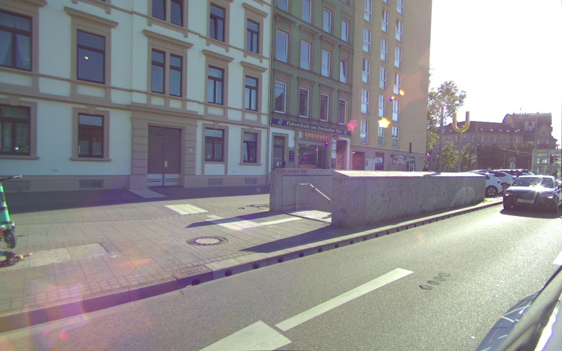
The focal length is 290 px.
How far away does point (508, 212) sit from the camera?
1051cm

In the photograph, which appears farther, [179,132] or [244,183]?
[244,183]

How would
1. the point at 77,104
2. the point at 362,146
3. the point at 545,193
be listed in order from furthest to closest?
the point at 362,146 > the point at 77,104 > the point at 545,193

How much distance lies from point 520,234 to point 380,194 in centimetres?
328

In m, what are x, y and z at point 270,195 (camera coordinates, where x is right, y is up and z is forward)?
(-0.20, -0.71, 9.23)

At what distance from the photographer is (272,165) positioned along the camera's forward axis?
19.9 metres

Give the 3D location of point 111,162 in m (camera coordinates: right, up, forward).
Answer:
(-7.78, 0.43, 13.61)

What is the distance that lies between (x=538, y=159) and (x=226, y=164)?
38.5 meters

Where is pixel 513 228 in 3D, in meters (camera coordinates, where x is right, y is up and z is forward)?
(6.20, -1.43, 7.63)

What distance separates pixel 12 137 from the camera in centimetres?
1149

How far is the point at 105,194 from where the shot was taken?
1162 centimetres

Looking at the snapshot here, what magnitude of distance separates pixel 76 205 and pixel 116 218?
94.2 inches

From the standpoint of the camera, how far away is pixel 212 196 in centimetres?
1261

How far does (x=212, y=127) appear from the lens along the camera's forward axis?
1710 centimetres

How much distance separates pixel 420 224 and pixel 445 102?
50924 millimetres

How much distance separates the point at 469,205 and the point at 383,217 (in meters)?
5.93

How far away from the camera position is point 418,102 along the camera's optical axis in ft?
109

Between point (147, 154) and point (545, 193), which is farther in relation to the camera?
point (147, 154)

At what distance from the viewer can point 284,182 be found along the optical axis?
920 cm

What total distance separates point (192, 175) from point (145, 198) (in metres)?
5.23

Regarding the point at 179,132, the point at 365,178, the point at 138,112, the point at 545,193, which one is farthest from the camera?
the point at 179,132

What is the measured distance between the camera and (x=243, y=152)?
18.5 meters

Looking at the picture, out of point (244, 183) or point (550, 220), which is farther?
point (244, 183)
